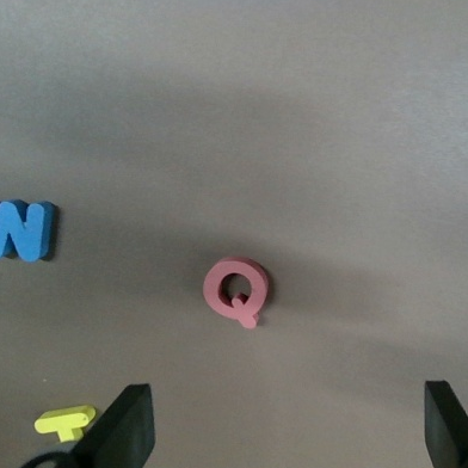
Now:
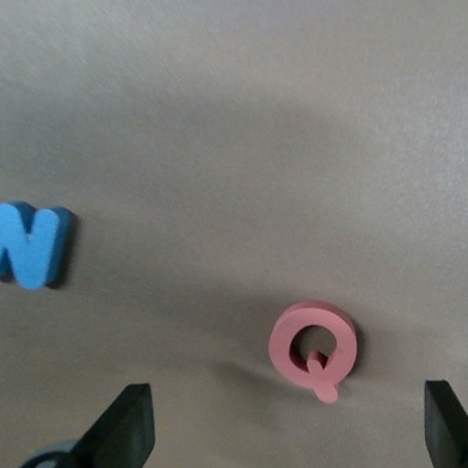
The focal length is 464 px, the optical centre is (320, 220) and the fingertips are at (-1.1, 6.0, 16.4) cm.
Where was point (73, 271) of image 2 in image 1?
[60, 247]
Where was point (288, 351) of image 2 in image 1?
[217, 292]
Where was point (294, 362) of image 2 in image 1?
[222, 300]
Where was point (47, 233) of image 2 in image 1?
[37, 221]
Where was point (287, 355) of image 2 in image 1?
[216, 295]
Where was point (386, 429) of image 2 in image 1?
[297, 346]
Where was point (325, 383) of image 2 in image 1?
[246, 315]
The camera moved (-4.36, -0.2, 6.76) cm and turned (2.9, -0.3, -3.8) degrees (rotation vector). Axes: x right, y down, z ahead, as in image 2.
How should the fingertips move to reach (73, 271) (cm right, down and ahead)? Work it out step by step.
In image 1: (60, 247)
Lens distortion: small
With the camera's turn undone = (60, 247) rotated by (-2.9, 0.3, 3.8) degrees = (60, 253)
Disparity in y = 253 − 271 = -18 px
Pixels from centre = 253 − 220 = 33 px
Depth = (focal length × move down − pixels from centre × move ahead) ÷ disparity = (464 × (-0.2) − 33 × 6.76) ÷ (-18) = (-92.8 − 223.08) ÷ (-18) = -315.88 ÷ (-18) = 17.5 cm
Right of the camera = (x − centre x) × depth ÷ focal length = (73 − 320) × 17.5 ÷ 464 = -9.3 cm
Down from the camera = (y − centre y) × depth ÷ focal length = (271 − 220) × 17.5 ÷ 464 = 1.9 cm
From the fingertips = (right, down, depth) − fingertips = (-9.3, 1.9, 17.5) − (-1.1, 6.0, 16.4) = (-8.2, -4.1, 1.1) cm
Would the fingertips close on that exact spot? no
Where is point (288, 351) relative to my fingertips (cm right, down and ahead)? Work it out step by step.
In image 1: (217, 292)
Lens distortion: small
With the camera's turn undone = (217, 292) rotated by (-2.9, 0.3, 3.8) degrees = (213, 309)
Disparity in x = 213 − 288 = -75 px
Pixels from centre = 213 − 320 = -107 px
Depth = (focal length × move right − pixels from centre × move ahead) ÷ disparity = (464 × (-4.36) − (-107) × 6.76) ÷ (-75) = (-2023.04 − (-723.32)) ÷ (-75) = -1299.72 ÷ (-75) = 17.3 cm
Right of the camera = (x − centre x) × depth ÷ focal length = (288 − 320) × 17.3 ÷ 464 = -1.2 cm
Down from the camera = (y − centre y) × depth ÷ focal length = (351 − 220) × 17.3 ÷ 464 = 4.9 cm
From the fingertips = (right, down, depth) − fingertips = (-1.2, 4.9, 17.3) − (-1.1, 6.0, 16.4) = (-0.1, -1.1, 0.9) cm
Would the fingertips close on that exact spot? maybe
